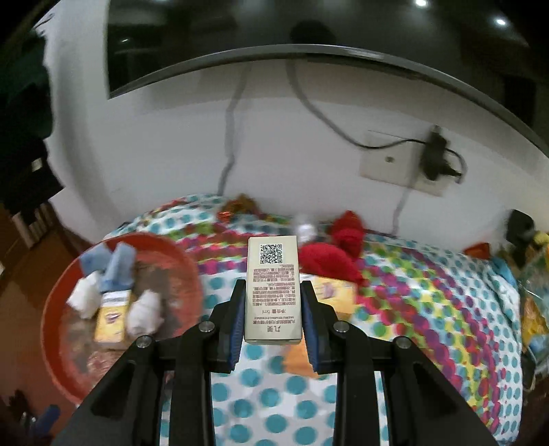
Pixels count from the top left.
Question: Determine the distance from the silver box near (273, 292) to the dotted cloth near (281, 395). (in millimetres)
Answer: About 171mm

Question: Estimate the extra distance from the camera to the spot at (121, 202) compared with the silver box near (273, 292). (in millimetres)
Answer: About 541mm

Question: What is the Euclidean distance between the spot at (266, 273) and the spot at (254, 383)? (in millimetres)
Answer: About 174mm

Question: Depth-wise, which is further back, the dotted cloth near (281, 395) or the spot at (421, 177)?
Answer: The spot at (421, 177)

